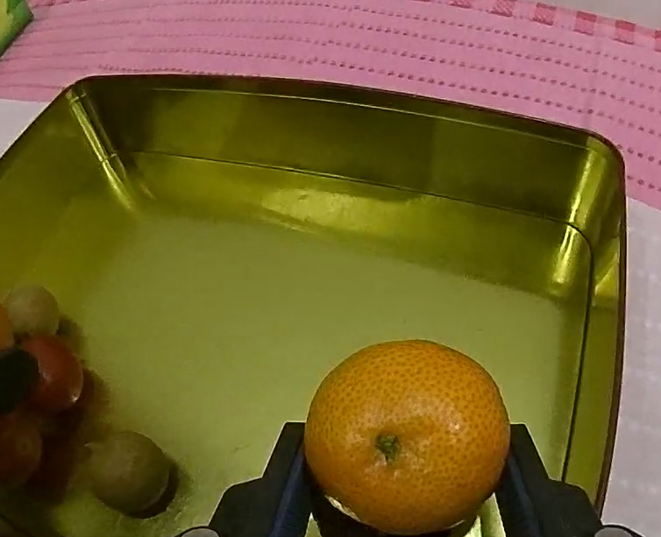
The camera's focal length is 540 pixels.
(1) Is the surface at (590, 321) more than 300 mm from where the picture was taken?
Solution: No
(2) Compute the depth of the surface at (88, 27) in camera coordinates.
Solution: Around 374 mm
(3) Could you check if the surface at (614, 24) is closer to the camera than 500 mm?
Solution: Yes
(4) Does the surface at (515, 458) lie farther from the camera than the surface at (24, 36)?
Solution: No
